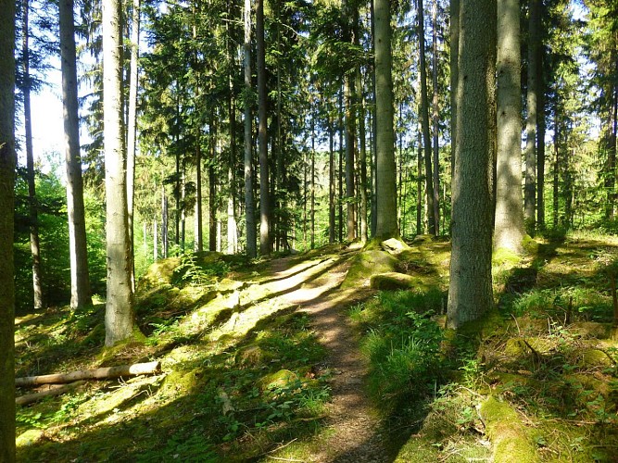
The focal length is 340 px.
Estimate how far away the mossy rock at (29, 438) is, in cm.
409.4
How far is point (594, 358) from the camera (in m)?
3.108
